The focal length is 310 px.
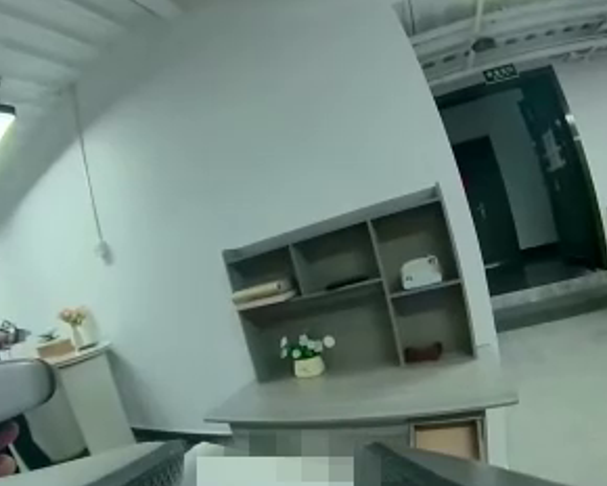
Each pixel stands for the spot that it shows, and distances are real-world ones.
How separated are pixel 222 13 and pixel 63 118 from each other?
1375mm

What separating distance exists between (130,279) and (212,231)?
25.20 inches

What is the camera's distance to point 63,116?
1.817 meters

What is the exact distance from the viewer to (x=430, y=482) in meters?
0.059

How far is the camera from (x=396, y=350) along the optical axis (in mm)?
1112

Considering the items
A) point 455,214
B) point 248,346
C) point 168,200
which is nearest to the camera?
point 455,214

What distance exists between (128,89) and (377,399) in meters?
1.943

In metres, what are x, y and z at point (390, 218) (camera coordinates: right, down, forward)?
(0.312, -0.089, 1.122)

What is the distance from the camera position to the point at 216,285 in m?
1.384

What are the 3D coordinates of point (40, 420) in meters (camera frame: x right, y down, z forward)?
(-1.535, 0.993, 1.297)

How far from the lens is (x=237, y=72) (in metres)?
1.324

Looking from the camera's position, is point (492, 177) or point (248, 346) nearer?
point (248, 346)

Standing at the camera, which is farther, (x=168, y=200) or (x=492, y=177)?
(x=492, y=177)

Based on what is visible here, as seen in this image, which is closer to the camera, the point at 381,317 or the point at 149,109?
the point at 381,317

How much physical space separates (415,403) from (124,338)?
1651 millimetres

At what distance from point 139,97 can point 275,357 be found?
153.2cm

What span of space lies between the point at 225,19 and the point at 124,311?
163.6 cm

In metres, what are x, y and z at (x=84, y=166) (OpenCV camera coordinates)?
(-1.366, -0.521, 1.729)

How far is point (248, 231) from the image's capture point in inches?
51.97

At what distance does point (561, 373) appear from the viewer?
1.686 metres

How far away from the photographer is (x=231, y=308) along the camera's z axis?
4.461 ft

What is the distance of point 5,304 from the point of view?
2.333 m

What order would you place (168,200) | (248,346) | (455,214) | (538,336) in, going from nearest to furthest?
(455,214) → (248,346) → (168,200) → (538,336)
